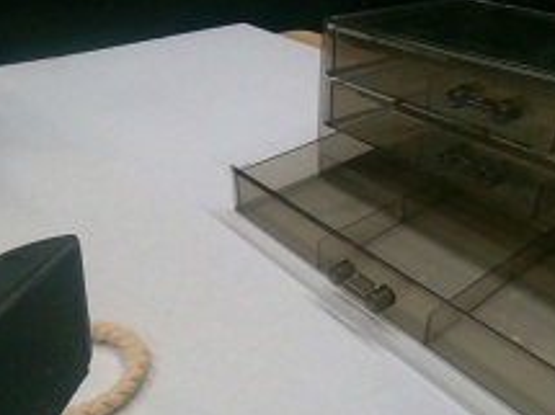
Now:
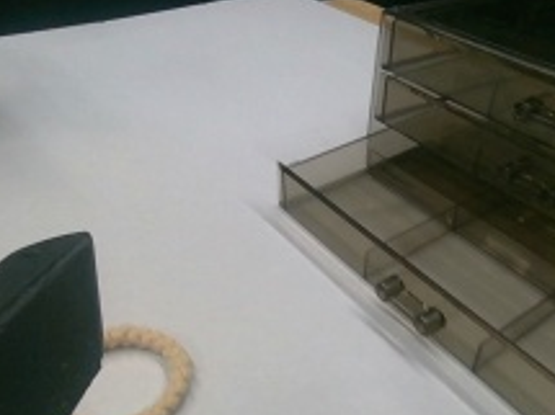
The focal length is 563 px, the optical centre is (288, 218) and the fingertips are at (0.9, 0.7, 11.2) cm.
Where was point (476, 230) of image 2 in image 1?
[424, 221]
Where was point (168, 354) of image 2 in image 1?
[124, 345]
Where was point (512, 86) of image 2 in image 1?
[445, 78]
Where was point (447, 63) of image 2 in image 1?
[387, 63]
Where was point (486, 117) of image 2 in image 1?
[425, 109]
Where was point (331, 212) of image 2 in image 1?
[284, 207]
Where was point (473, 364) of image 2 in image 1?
[425, 338]
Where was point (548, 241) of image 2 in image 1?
[491, 222]
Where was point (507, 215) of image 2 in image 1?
[453, 205]
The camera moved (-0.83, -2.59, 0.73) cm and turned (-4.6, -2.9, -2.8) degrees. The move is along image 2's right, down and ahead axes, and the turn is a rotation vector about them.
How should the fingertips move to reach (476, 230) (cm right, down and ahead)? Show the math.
Match in image 1: (424, 221)
Lens distortion: small
Corrected for the turn = (424, 221) rotated by (4.6, 2.9, 2.8) degrees = (456, 183)
Parallax in y = 183 - 230 = -47 px
Pixels from centre = 183 - 218 = -35 px
Depth = (focal length * move down - pixels from centre * move ahead) / parallax = (563 * (-2.59) - (-35) * 0.73) / (-47) = (-1458.17 - (-25.55)) / (-47) = -1432.62 / (-47) = 30.5 cm
Right of the camera = (x - centre x) * depth / focal length = (476 - 288) * 30.5 / 563 = 10.2 cm
Down from the camera = (y - centre y) * depth / focal length = (230 - 218) * 30.5 / 563 = 0.7 cm
From the fingertips = (right, down, depth) - fingertips = (10.2, 0.7, 30.5) - (0.9, 0.7, 11.2) = (9.3, 0.0, 19.3) cm
Is that point where the fingertips would close? no
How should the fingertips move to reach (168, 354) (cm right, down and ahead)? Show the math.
Match in image 1: (124, 345)
Lens distortion: small
Corrected for the turn = (124, 345) rotated by (4.6, 2.9, 2.8) degrees = (152, 290)
Parallax in y = 290 - 354 = -64 px
Pixels from centre = 290 - 218 = 72 px
Depth = (focal length * move down - pixels from centre * move ahead) / parallax = (563 * (-2.59) - 72 * 0.73) / (-64) = (-1458.17 - 52.56) / (-64) = -1510.73 / (-64) = 23.6 cm
Right of the camera = (x - centre x) * depth / focal length = (168 - 288) * 23.6 / 563 = -5.0 cm
Down from the camera = (y - centre y) * depth / focal length = (354 - 218) * 23.6 / 563 = 5.7 cm
From the fingertips = (right, down, depth) - fingertips = (-5.0, 5.7, 23.6) - (0.9, 0.7, 11.2) = (-5.9, 5.0, 12.4) cm
Is that point where the fingertips would close? no
